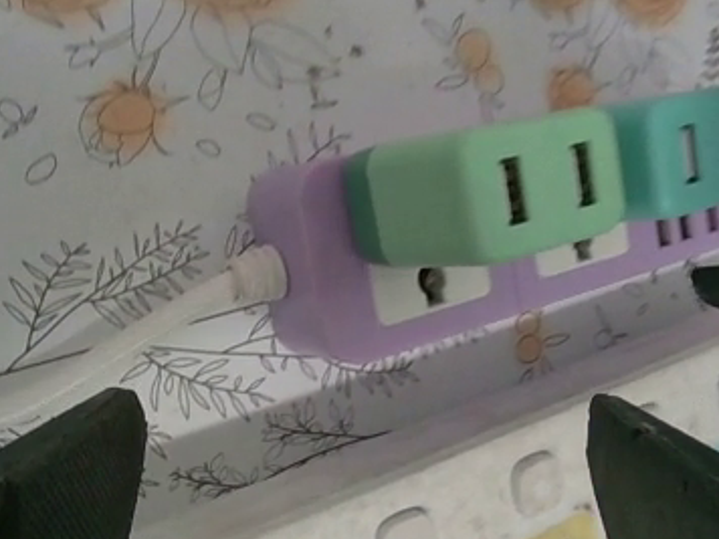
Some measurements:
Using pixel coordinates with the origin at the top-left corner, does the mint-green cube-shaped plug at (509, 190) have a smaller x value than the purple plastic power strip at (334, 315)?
No
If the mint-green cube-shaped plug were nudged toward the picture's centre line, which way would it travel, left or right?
Left
